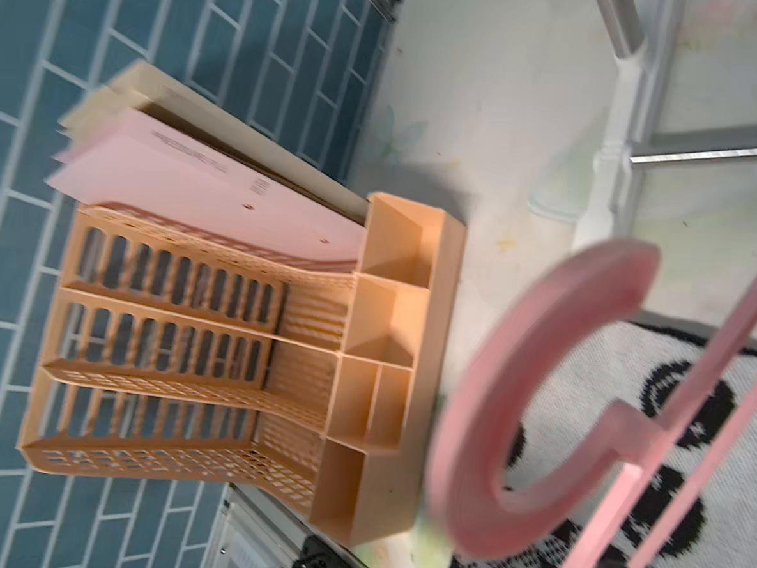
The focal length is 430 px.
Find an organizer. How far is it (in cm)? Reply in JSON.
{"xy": [230, 365], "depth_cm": 60.6}
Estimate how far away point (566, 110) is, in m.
0.45
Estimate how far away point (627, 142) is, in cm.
36.0
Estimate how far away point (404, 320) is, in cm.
48.3
